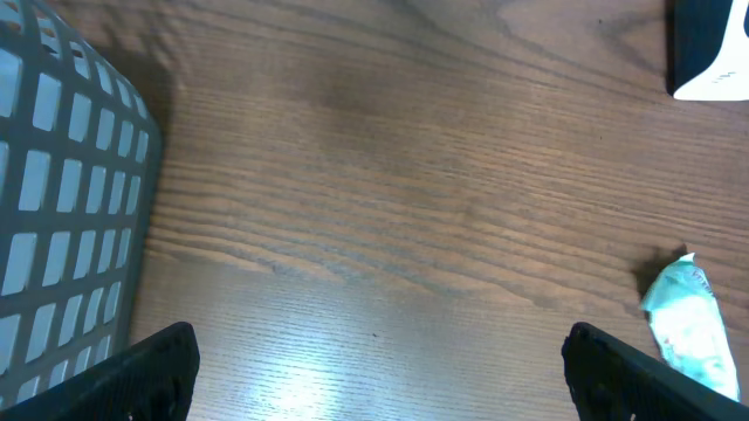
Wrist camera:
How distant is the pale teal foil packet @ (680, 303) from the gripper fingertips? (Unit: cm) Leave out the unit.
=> 32.8
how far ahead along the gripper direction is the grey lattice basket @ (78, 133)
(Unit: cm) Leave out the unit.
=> 11.5
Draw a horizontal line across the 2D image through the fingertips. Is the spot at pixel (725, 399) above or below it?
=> below
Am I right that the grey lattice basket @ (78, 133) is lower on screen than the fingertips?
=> no
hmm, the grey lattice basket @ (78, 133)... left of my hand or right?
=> left
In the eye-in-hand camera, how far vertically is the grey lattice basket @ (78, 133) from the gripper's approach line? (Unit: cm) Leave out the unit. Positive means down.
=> -2.4
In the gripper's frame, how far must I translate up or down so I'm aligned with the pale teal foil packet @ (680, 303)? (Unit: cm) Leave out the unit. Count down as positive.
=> 13.0
